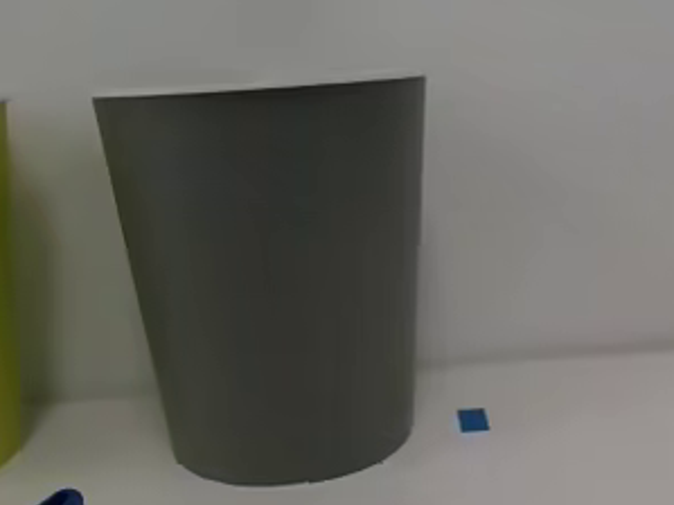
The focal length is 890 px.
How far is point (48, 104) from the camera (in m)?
0.626
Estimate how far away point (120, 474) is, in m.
0.537
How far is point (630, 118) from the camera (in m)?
0.667
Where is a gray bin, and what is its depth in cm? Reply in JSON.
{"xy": [276, 276], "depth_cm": 47.6}
